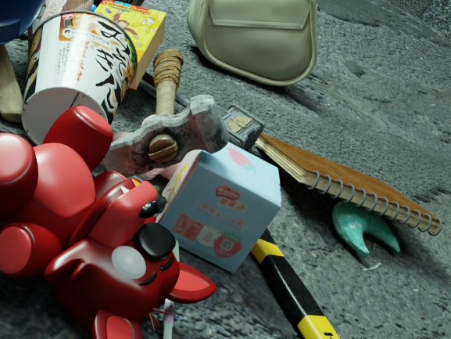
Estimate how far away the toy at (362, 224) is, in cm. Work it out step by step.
Edges: (343, 201), (395, 252)
Actual size across the line of sight ≈ 9.3 cm
Size in the image = sqrt((395 - 343)^2 + (252 - 201)^2) = 73 px
Focal length ≈ 720 px
Distance = focal length * actual size / size in the image = 720 * 9.3 / 73 = 91.7 cm
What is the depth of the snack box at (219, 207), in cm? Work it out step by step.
Edges: (247, 151), (192, 253)
Actual size across the line of sight ≈ 11.7 cm
Size in the image = sqrt((247 - 192)^2 + (253 - 151)^2) = 116 px
Distance = focal length * actual size / size in the image = 720 * 11.7 / 116 = 72.6 cm
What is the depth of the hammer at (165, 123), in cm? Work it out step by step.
Edges: (176, 49), (111, 170)
Actual size across the line of sight ≈ 15.4 cm
Size in the image = sqrt((176 - 111)^2 + (170 - 49)^2) = 137 px
Distance = focal length * actual size / size in the image = 720 * 15.4 / 137 = 80.9 cm
